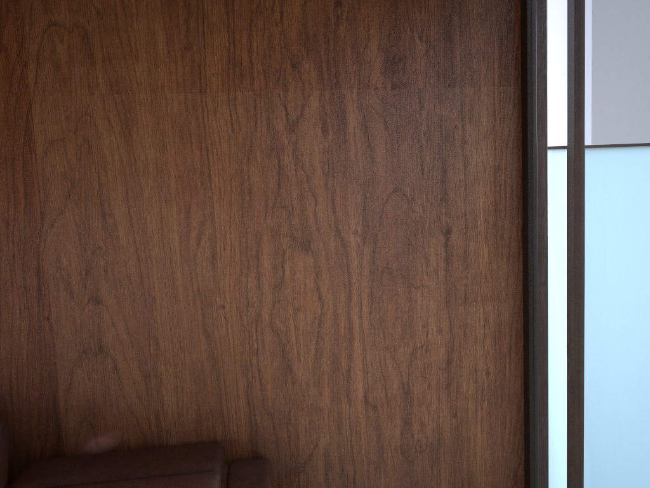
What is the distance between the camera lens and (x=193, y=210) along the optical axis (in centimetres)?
192

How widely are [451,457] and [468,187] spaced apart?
1.02 m

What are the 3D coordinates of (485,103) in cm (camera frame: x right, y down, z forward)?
(54, -51, 202)

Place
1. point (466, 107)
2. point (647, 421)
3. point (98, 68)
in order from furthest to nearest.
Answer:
point (466, 107) → point (98, 68) → point (647, 421)

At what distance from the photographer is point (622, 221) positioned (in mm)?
1533

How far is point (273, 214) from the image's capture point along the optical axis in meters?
1.96

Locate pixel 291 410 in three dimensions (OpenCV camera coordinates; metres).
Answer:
(-0.15, 0.59, 2.03)

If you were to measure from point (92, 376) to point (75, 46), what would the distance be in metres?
1.09

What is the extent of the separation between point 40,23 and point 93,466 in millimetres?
1431

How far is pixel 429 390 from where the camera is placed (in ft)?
6.87

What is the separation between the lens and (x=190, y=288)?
1941mm

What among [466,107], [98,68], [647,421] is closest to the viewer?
[647,421]

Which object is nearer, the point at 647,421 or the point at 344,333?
the point at 647,421

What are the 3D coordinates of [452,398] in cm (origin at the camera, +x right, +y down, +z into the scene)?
(44, 57, 211)

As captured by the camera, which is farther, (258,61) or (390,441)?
(390,441)

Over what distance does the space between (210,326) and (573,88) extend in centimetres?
142

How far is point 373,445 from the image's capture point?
6.85ft

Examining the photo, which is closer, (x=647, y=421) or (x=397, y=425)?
(x=647, y=421)

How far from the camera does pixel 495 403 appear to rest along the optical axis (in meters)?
2.14

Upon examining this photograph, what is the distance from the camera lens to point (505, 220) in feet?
6.80

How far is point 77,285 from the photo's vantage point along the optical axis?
189 cm

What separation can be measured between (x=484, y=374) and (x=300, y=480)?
785mm

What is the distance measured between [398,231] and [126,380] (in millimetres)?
1085
